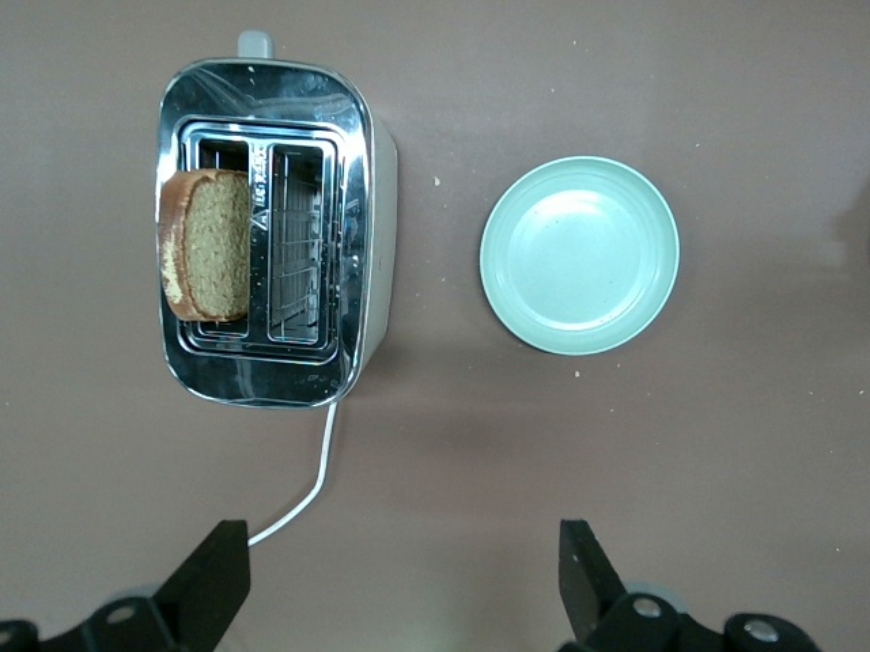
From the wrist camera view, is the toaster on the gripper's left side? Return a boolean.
True
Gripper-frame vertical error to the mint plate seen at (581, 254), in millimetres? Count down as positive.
-108
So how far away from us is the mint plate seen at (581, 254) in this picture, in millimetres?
542
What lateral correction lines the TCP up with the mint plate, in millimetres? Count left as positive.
-155
